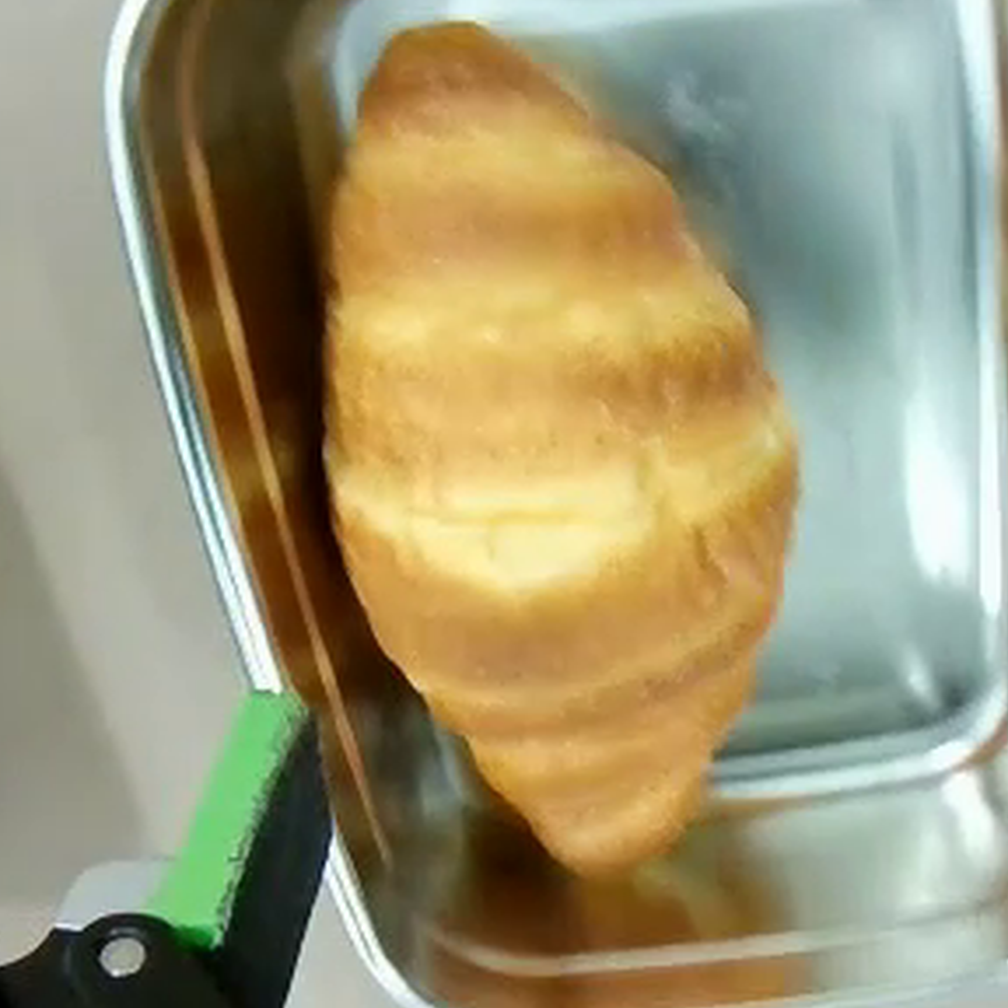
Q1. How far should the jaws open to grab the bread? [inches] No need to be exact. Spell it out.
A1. Three inches.

